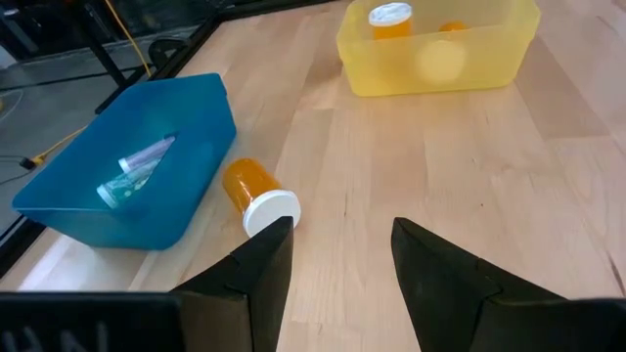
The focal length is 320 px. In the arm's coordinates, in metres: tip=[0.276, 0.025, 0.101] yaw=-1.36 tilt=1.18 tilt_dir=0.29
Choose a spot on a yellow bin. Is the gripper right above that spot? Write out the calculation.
Yellow bin: at (441, 59)
Spot straight below the gripper: (371, 350)
Offset right in the picture ≈ 0.107 m
Offset up in the picture ≈ 0.244 m
Picture right, in the arm's axes = (cos(yaw), sin(yaw)) = (cos(-1.36), sin(-1.36)) = (0.209, -0.978)
Picture up, in the arm's axes = (-sin(yaw), cos(yaw)) = (0.978, 0.209)
Move = offset right * picture right + offset up * picture up = 0.107 * (0.209, -0.978) + 0.244 * (0.978, 0.209) = (0.261, -0.054) m
New position = tip + move = (0.276, 0.025) + (0.261, -0.054) = (0.537, -0.029) m
Distance to move = sqrt(0.261^2 + (-0.054)^2) = 0.267 m
Lined up (within 0.02 m)? 0.267 >= 0.02, so no
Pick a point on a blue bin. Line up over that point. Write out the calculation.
Blue bin: at (128, 167)
Spot straight below the gripper: (371, 350)
Offset right in the picture ≈ -0.227 m
Offset up in the picture ≈ 0.185 m
Picture right, in the arm's axes = (cos(yaw), sin(yaw)) = (cos(-1.36), sin(-1.36)) = (0.209, -0.978)
Picture up, in the arm's axes = (-sin(yaw), cos(yaw)) = (0.978, 0.209)
Move = offset right * picture right + offset up * picture up = -0.227 * (0.209, -0.978) + 0.185 * (0.978, 0.209) = (0.133, 0.261) m
New position = tip + move = (0.276, 0.025) + (0.133, 0.261) = (0.409, 0.286) m
Distance to move = sqrt(0.133^2 + 0.261^2) = 0.293 m
Lined up before the move (within 0.02 m)? 0.293 >= 0.02, so no
